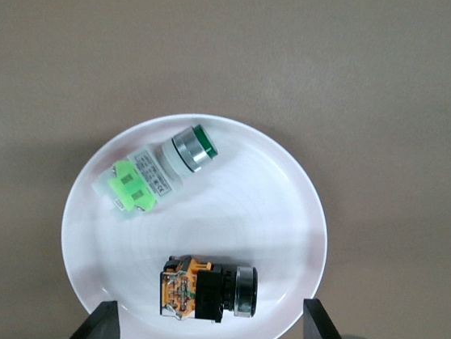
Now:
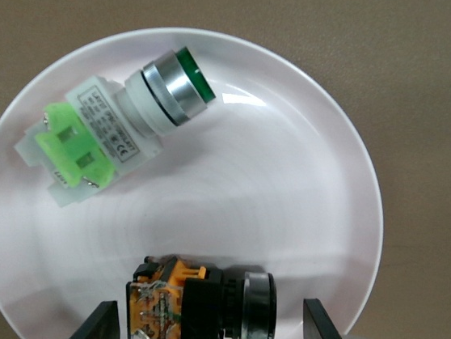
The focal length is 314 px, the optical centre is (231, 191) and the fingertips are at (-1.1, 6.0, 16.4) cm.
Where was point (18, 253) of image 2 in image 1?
[87, 251]
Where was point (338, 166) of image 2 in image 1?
[298, 195]
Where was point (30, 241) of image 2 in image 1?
[95, 244]
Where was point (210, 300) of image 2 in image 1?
[214, 284]
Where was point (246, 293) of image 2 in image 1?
[237, 280]
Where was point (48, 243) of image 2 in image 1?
[108, 245]
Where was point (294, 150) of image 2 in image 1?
[269, 184]
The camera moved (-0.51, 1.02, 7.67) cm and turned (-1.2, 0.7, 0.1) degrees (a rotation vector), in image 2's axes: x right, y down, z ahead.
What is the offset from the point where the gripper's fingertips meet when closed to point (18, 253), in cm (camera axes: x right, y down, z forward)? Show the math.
In image 1: (87, 251)
Lens distortion: small
Without the rotation = (87, 251) rotated by (1.2, -0.7, -0.1) degrees = (83, 245)
Disparity in x = 83 - 18 = 65 px
Pixels from centre = 83 - 231 = -148 px
Depth = (focal length * move right - pixels from centre * move ahead) / disparity = (314 * (-0.51) - (-148) * 7.67) / 65 = (-160.14 - (-1135.16)) / 65 = 975.02 / 65 = 15.0 cm
Right of the camera = (x - centre x) * depth / focal length = (18 - 231) * 15.0 / 314 = -10.2 cm
Down from the camera = (y - centre y) * depth / focal length = (253 - 191) * 15.0 / 314 = 3.0 cm
Offset = (right, down, depth) - fingertips = (-10.2, 3.0, 15.0) - (-1.1, 6.0, 16.4) = (-9.1, -3.0, -1.4) cm
Between the fingers? no
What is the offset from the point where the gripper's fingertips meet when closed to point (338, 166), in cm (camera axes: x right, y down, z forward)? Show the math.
In image 1: (298, 195)
Lens distortion: small
Without the rotation = (298, 195) rotated by (1.2, -0.7, -0.1) degrees = (294, 188)
Disparity in x = 294 - 338 = -44 px
Pixels from centre = 294 - 231 = 63 px
Depth = (focal length * move right - pixels from centre * move ahead) / disparity = (314 * (-0.51) - 63 * 7.67) / (-44) = (-160.14 - 483.21) / (-44) = -643.35 / (-44) = 14.6 cm
Right of the camera = (x - centre x) * depth / focal length = (338 - 231) * 14.6 / 314 = 5.0 cm
Down from the camera = (y - centre y) * depth / focal length = (166 - 191) * 14.6 / 314 = -1.2 cm
Offset = (right, down, depth) - fingertips = (5.0, -1.2, 14.6) - (-1.1, 6.0, 16.4) = (6.1, -7.2, -1.8) cm
Between the fingers? no
